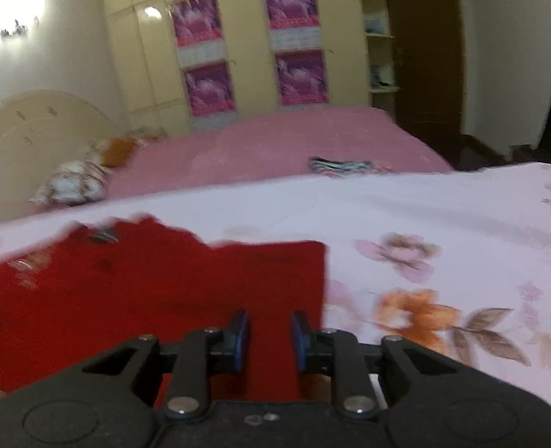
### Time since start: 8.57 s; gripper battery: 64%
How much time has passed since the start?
8.57 s

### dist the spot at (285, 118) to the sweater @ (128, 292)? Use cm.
165.0 cm.

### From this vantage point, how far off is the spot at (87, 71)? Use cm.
175.4 cm.

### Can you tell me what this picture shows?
A black two-fingered gripper is in front of a red piece of clothing on a white floral sheet, with another bed and a cabinet blurred in the background.

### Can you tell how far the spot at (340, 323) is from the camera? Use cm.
15.8 cm.

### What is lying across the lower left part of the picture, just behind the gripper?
It is a red garment that looks like a shirt or sweater.

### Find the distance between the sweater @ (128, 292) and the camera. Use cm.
16.2 cm.

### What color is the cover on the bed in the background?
The cover on the bed in the background is pink.

